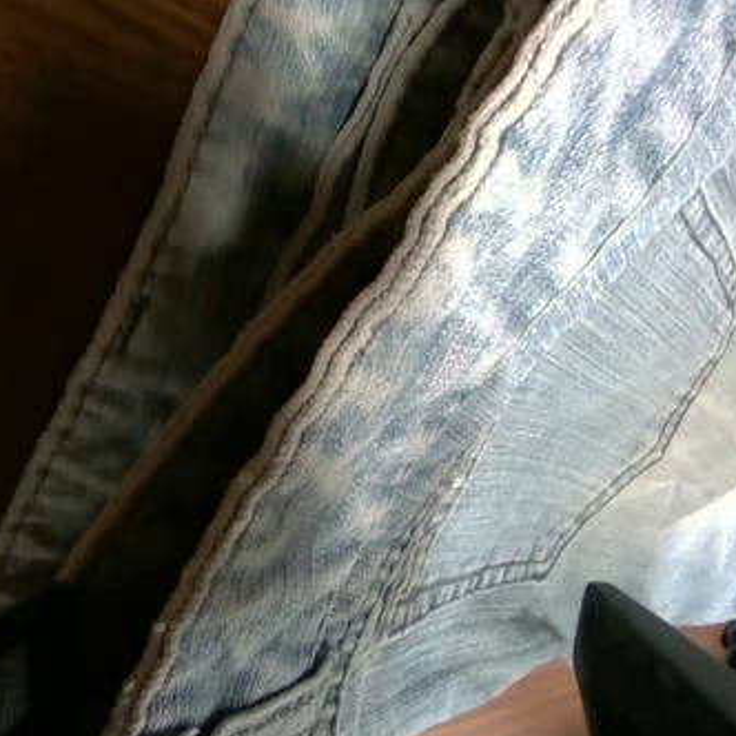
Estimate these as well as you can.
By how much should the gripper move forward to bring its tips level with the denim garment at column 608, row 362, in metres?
0.111m

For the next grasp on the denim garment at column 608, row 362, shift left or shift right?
right

